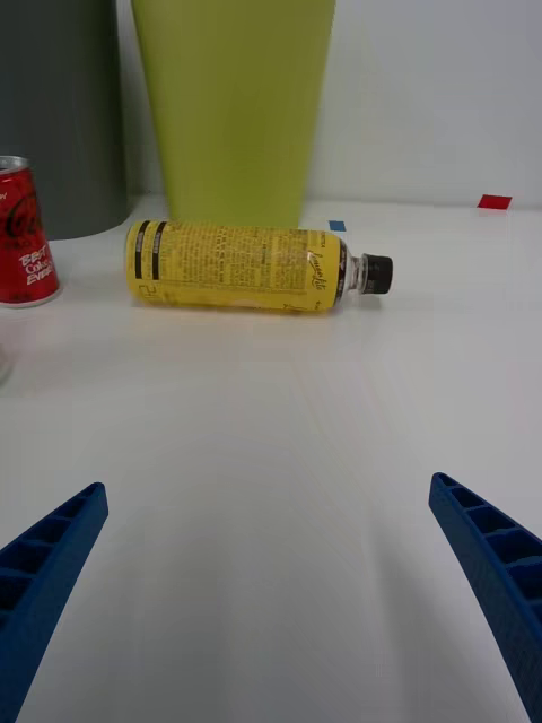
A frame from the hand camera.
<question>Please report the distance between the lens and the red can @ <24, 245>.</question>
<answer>~331 mm</answer>
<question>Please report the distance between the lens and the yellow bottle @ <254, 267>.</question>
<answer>~329 mm</answer>
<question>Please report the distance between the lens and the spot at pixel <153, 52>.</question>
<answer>~397 mm</answer>
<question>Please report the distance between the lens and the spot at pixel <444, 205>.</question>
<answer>~634 mm</answer>
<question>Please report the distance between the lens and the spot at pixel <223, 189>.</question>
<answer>~450 mm</answer>
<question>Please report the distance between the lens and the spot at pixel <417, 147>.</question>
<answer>~589 mm</answer>
